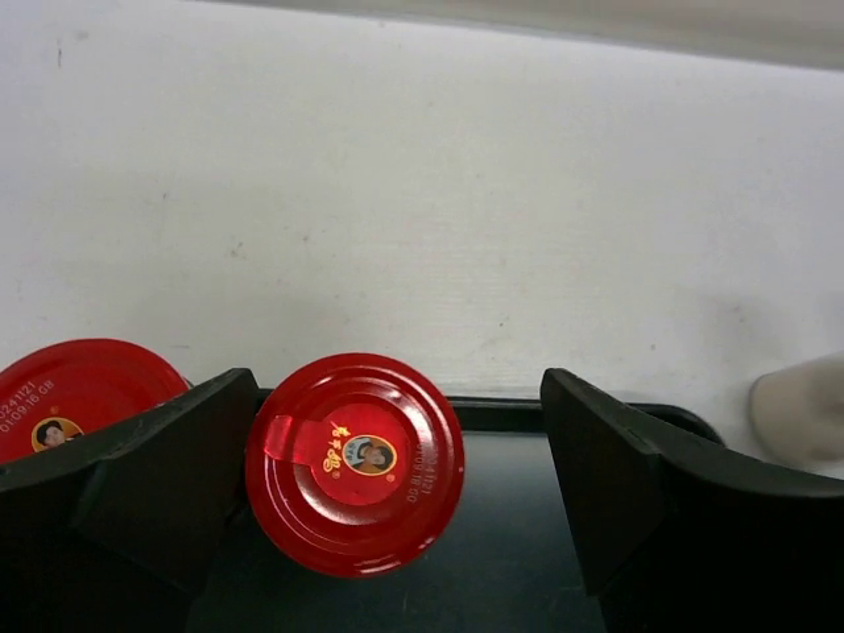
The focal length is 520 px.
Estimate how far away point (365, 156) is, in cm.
35.5
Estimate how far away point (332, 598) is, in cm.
25.8
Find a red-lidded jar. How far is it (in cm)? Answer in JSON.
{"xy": [354, 462], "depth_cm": 15.3}
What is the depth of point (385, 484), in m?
0.152
